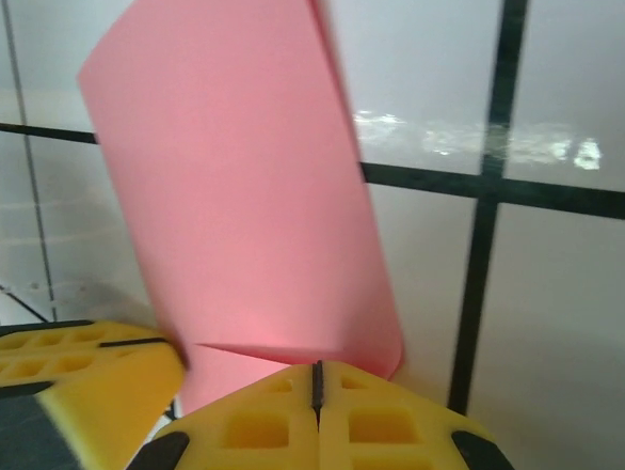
<question>depth check: pixel (398, 5) vs pixel (134, 25), which is farther
Tell me briefly.</question>
<answer>Pixel (134, 25), it's more distant.</answer>
<question>Pixel (291, 443) and pixel (336, 87): which of them is farther from the lens? Tell me briefly.</question>
<answer>Pixel (336, 87) lies farther out.</answer>
<question>depth from camera for pixel (420, 108)
Tell me briefly.</question>
<answer>Pixel (420, 108) sits about 7.5 cm away.</answer>
<question>Pixel (229, 260) — depth? Tell me briefly.</question>
<answer>Estimated at 11.7 cm.</answer>
<question>Find the distance between pixel (475, 20) and the camera. Tell me briefly.</question>
<answer>Depth: 6.7 cm.</answer>
